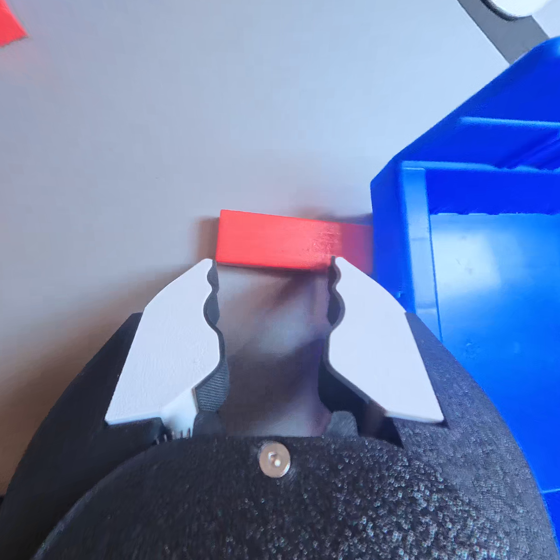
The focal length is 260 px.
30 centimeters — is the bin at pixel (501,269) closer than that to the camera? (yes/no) Yes
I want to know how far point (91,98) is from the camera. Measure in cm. 15.1
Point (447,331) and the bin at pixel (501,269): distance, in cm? 6.1
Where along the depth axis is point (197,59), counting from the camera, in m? 0.163
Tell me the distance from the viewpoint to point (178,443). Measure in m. 0.052
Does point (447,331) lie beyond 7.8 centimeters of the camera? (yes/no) Yes
